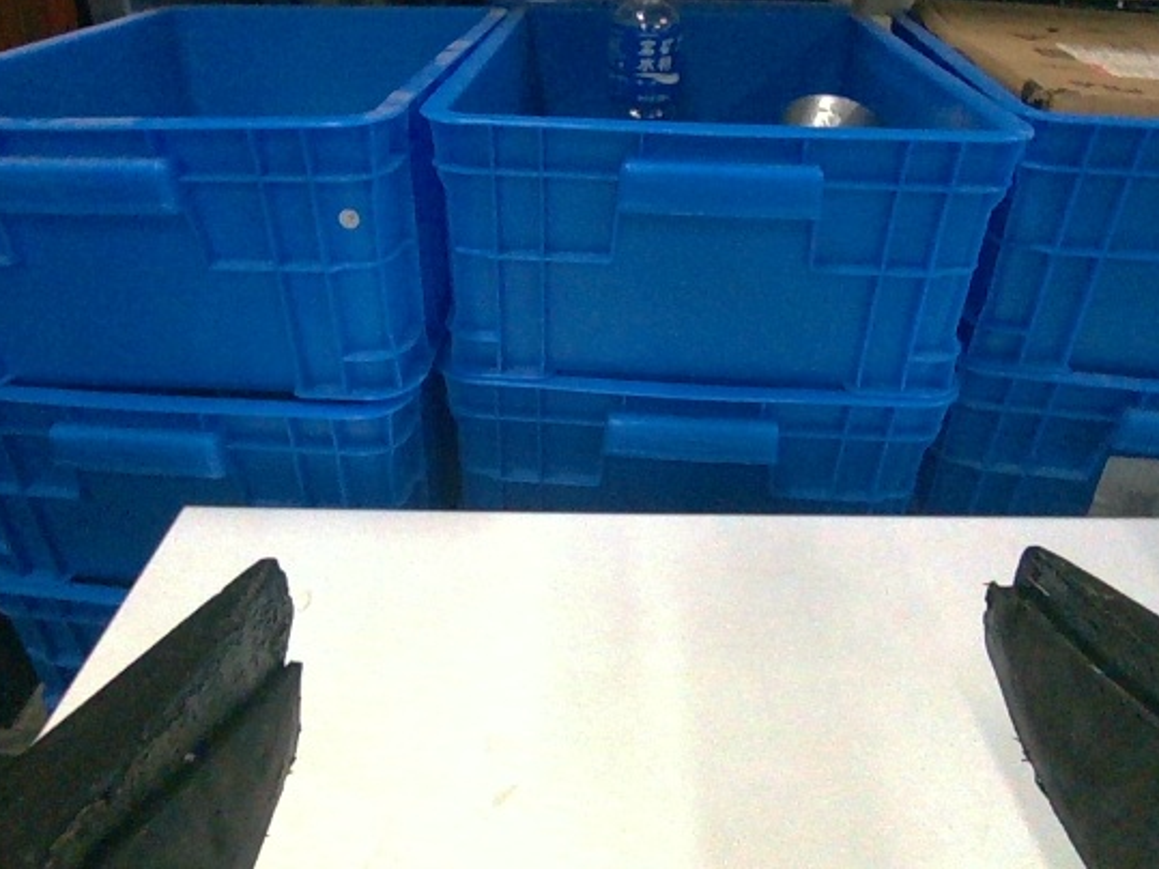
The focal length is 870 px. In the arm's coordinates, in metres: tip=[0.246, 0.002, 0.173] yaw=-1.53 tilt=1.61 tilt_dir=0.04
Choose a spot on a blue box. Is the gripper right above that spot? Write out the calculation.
Blue box: pixel (725, 246)
Spot straight below the gripper: below the image
Gap right in the image ≈ 0.074 m
Gap up in the image ≈ 0.366 m
Image right, in the arm's axes = (cos(yaw), sin(yaw)) = (cos(-1.53), sin(-1.53)) = (0.041, -0.999)
Image up, in the arm's axes = (-sin(yaw), cos(yaw)) = (0.999, 0.041)
Move = gap right × image right + gap up × image up = 0.074 × (0.041, -0.999) + 0.366 × (0.999, 0.041) = (0.369, -0.059) m
Target = tip + move = (0.246, 0.002) + (0.369, -0.059) = (0.615, -0.057) m
Distance to move = √(0.369² + (-0.059)²) = 0.374 m
Lined up (within 0.02 m)? 0.374 ≥ 0.02, so no
